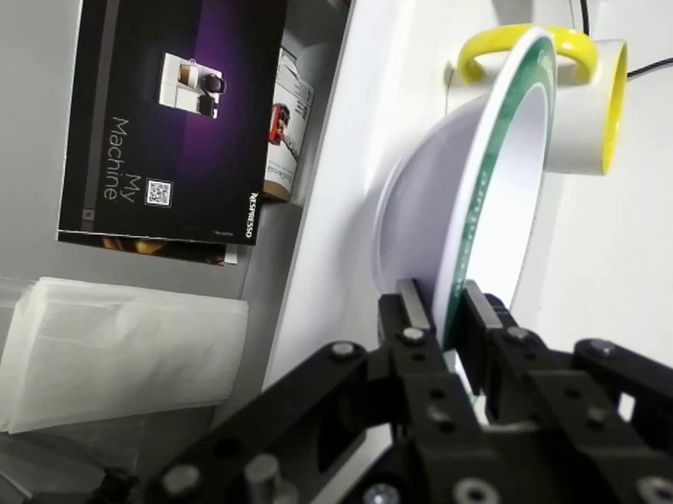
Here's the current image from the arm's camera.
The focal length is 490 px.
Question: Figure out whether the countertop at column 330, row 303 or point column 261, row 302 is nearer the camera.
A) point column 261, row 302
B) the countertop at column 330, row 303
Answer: B)

